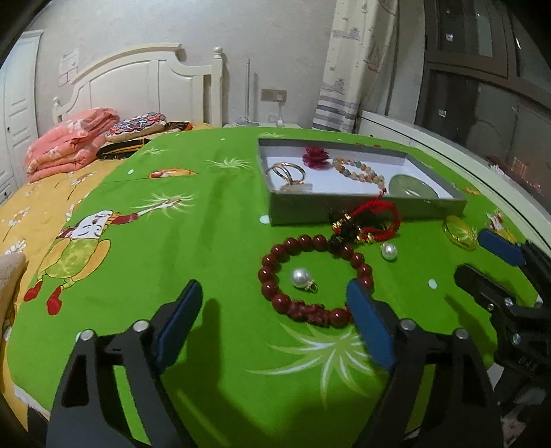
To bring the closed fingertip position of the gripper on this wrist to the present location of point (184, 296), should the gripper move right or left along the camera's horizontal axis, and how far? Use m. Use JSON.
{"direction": "left", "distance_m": 0.044}

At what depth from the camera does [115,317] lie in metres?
0.103

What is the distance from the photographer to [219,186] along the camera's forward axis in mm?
240

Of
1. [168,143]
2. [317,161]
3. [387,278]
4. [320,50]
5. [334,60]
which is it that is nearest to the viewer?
[387,278]

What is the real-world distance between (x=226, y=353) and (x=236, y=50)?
1551 mm

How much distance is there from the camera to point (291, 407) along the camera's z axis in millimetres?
77

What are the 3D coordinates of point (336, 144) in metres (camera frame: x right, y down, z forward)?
(0.101, -0.135, 0.320)

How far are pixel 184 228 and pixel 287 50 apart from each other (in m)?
1.488

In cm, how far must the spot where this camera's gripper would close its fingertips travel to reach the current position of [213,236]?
7.1

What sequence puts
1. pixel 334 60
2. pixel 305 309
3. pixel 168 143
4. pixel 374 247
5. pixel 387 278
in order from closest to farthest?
pixel 305 309 → pixel 387 278 → pixel 374 247 → pixel 168 143 → pixel 334 60

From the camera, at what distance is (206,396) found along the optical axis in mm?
78

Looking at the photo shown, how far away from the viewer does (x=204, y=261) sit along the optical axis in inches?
5.94

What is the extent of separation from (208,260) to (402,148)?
61.4 centimetres

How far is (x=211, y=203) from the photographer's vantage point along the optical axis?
211 mm

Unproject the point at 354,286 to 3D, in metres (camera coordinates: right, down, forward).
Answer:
(0.044, 0.033, 0.109)

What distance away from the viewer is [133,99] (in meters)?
1.046

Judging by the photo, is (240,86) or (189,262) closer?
(189,262)

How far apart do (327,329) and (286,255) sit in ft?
0.211

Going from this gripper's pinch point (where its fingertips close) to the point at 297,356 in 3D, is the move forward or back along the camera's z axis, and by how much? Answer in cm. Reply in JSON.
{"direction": "back", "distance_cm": 3.0}

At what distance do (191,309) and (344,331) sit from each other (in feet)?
0.290

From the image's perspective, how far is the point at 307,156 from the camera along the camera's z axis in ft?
0.968

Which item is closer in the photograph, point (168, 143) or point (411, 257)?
point (411, 257)

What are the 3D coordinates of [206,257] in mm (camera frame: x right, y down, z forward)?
(-51, 23, 154)

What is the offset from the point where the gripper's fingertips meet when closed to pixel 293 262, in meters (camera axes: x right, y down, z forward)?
(0.014, -0.008, 0.026)

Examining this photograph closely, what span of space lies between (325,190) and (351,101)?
91.7 cm

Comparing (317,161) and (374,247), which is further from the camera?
(317,161)

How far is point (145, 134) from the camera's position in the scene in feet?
2.848
